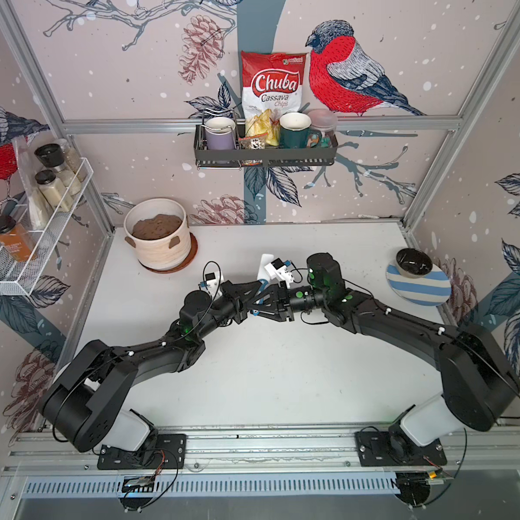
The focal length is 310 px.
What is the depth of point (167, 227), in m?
1.079
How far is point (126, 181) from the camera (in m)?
1.122
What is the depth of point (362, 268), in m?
1.093
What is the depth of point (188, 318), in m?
0.638
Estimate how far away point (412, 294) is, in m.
1.033
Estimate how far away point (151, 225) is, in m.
1.095
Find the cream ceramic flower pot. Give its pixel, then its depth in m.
(157, 230), 1.068 m
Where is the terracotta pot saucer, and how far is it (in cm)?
(194, 244), 114.5 cm
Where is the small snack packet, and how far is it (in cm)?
(252, 142), 86.0 cm
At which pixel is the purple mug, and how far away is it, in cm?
(220, 132), 81.8 cm
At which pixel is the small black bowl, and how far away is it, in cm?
(411, 262), 108.6 cm
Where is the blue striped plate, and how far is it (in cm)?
(434, 287), 103.7 cm
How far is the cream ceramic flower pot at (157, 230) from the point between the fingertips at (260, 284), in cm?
45.1
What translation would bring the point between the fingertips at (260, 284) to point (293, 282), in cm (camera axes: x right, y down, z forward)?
7.7, -1.0, -4.4
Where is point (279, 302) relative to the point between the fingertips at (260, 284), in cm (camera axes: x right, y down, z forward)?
3.6, 2.9, -10.1
